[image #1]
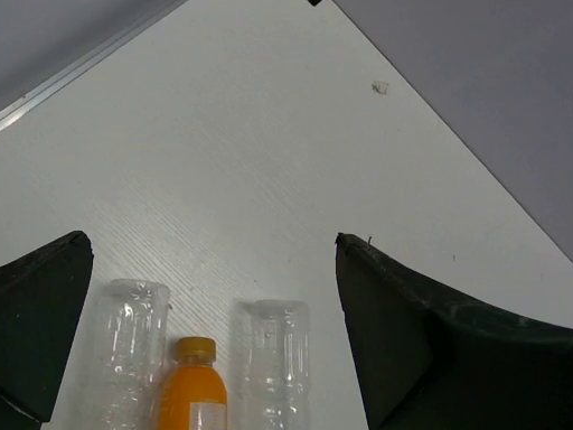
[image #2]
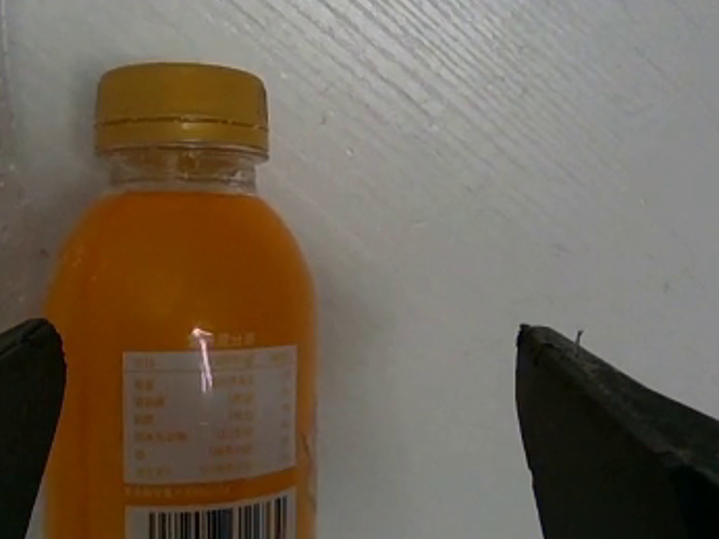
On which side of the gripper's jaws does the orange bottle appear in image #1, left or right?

Left.

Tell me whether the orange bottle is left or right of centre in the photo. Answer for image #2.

Left.

